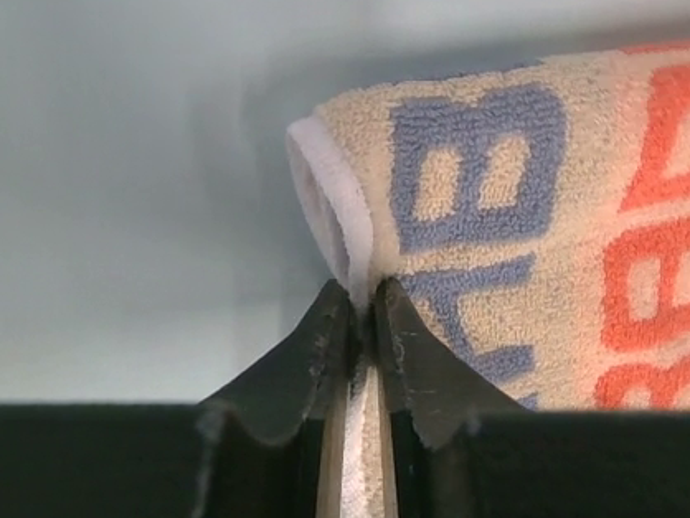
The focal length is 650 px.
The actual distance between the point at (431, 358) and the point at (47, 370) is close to 9.5 cm.
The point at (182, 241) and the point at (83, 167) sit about 2.6 cm from each other.
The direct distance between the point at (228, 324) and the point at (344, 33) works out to 7.2 cm.
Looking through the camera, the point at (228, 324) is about 15.6 cm away.
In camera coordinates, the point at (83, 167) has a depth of 13.1 cm.
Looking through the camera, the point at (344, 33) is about 13.4 cm away.
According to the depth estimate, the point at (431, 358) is 9.8 cm from the camera.
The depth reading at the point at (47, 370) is 14.9 cm.
